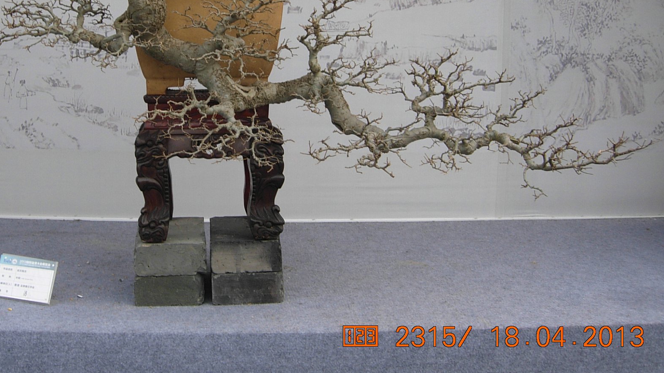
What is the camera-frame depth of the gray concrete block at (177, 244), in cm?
163.1
